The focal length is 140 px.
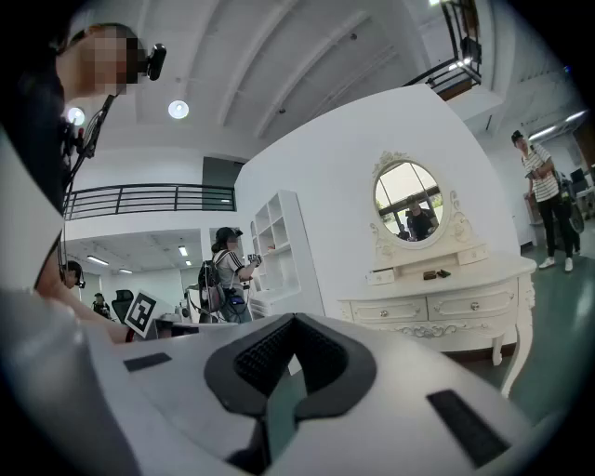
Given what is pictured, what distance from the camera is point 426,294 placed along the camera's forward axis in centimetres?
44.8

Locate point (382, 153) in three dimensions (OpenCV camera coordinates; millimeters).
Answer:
(617, -652, 845)

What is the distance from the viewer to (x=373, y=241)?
40.07 inches

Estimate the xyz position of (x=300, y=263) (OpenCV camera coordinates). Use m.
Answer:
(0.022, 0.217, 1.428)

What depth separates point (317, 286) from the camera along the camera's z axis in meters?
1.466

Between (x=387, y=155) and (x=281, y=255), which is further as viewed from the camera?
(x=281, y=255)

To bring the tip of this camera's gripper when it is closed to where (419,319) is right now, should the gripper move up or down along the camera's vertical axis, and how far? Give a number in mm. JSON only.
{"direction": "down", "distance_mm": 289}

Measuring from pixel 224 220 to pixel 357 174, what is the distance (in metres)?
3.073

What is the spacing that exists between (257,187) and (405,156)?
2.298 metres

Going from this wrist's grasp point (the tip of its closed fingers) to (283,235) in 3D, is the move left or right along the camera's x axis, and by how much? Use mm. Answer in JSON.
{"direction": "left", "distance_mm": 172}

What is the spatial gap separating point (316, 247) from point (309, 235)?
0.167 meters

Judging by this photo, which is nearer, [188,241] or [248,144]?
[188,241]

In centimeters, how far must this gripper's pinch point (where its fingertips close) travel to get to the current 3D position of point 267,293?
163.7

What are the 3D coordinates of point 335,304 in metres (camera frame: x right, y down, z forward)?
(0.362, 0.615, 1.306)

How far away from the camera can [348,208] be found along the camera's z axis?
3.804 ft

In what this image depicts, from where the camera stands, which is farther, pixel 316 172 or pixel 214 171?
pixel 214 171

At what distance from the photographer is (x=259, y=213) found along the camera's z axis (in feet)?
6.223

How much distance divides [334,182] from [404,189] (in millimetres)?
617

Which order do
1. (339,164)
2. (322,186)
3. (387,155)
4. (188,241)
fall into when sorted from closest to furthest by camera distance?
(387,155)
(339,164)
(322,186)
(188,241)

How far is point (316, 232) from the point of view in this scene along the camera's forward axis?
1.458m

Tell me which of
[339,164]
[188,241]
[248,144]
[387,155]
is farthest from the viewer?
[248,144]

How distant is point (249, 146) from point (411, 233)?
535.1 centimetres

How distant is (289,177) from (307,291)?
1.405m

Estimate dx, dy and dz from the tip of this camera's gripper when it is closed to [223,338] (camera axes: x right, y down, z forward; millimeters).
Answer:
(-33, -2, -45)

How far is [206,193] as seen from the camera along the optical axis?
322.2 cm

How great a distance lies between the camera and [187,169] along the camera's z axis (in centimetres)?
313.1

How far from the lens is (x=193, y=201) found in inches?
117.20
